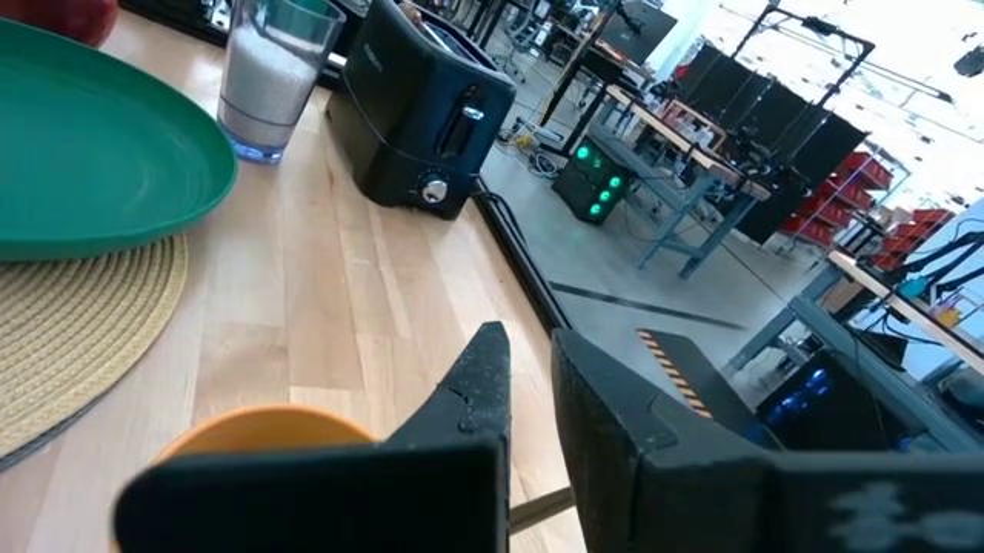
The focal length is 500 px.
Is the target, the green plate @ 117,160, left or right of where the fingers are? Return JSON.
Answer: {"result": "left"}
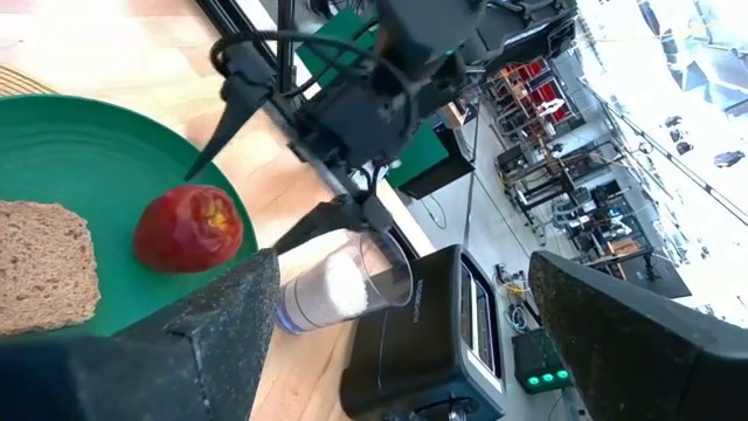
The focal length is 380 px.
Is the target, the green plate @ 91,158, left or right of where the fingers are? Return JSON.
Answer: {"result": "left"}
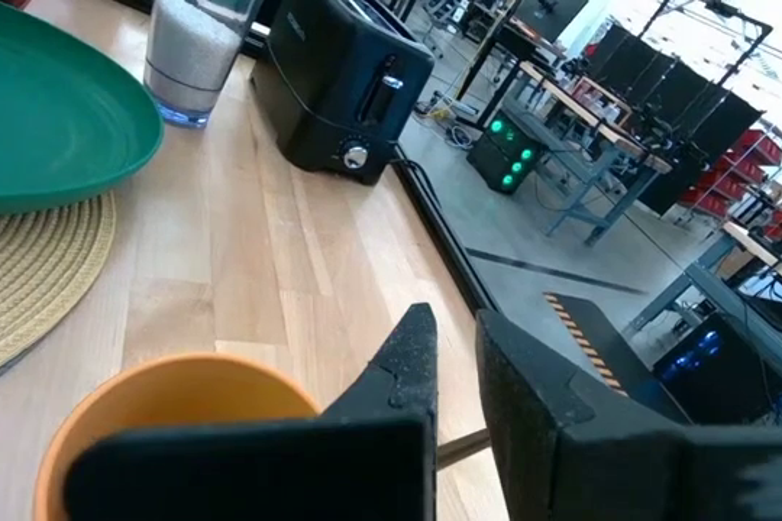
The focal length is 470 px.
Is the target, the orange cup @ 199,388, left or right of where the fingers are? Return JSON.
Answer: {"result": "left"}
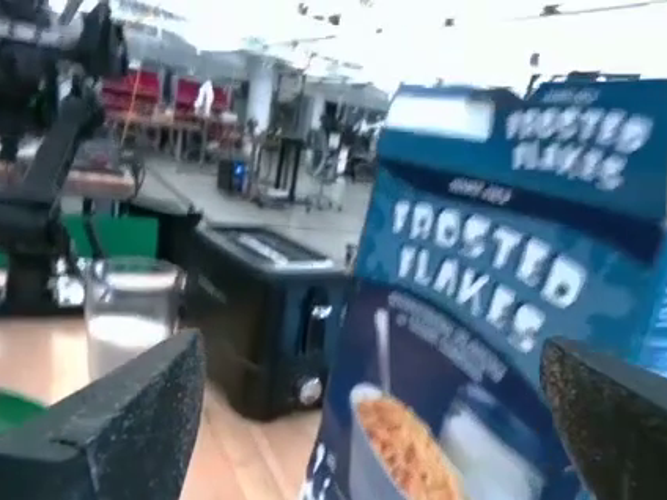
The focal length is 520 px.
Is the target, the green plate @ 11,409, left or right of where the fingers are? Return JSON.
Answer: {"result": "left"}
